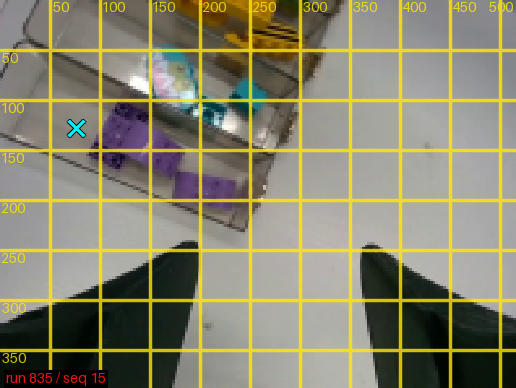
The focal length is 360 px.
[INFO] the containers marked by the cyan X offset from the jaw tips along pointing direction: 20 centimeters
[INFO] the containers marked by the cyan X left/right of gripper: left
